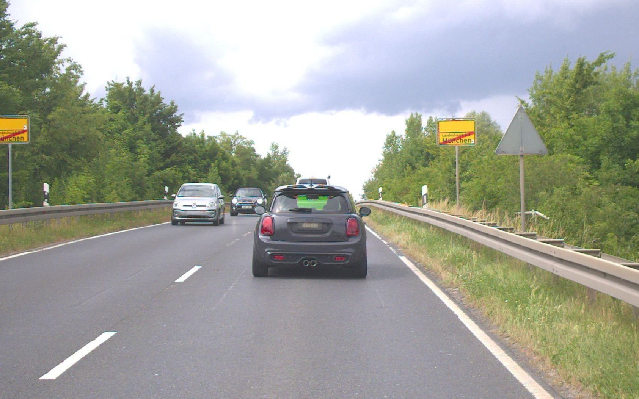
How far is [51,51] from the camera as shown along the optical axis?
44.7 m

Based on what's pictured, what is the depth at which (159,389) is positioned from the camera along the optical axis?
9.39m

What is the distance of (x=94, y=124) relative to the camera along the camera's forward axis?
55.6 metres

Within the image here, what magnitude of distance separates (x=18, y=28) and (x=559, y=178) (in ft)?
63.9

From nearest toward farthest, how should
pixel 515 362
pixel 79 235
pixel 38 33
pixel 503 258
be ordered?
pixel 515 362, pixel 503 258, pixel 79 235, pixel 38 33

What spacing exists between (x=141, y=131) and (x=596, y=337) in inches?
2685

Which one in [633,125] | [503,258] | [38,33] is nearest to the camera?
[503,258]

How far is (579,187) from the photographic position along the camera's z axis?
88.7 ft

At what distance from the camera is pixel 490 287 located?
52.2 ft

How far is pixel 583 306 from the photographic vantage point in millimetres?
13523

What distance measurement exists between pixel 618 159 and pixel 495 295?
63.7 ft

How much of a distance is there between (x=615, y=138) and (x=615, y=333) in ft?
80.5

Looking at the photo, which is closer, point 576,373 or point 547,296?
point 576,373

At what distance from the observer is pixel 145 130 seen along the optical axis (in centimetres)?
7851

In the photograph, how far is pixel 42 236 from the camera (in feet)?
92.5

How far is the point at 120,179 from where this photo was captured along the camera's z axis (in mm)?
54270

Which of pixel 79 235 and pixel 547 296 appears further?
pixel 79 235

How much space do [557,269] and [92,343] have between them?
5231 millimetres

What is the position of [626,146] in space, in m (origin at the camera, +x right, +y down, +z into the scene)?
(8.23, -1.41, 34.74)

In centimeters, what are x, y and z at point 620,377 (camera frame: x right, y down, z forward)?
(206, 122, 890)

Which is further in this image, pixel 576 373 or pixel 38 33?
pixel 38 33

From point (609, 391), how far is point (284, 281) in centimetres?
1073

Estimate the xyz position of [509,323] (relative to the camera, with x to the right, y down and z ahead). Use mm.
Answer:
(1959, 1262, 13354)
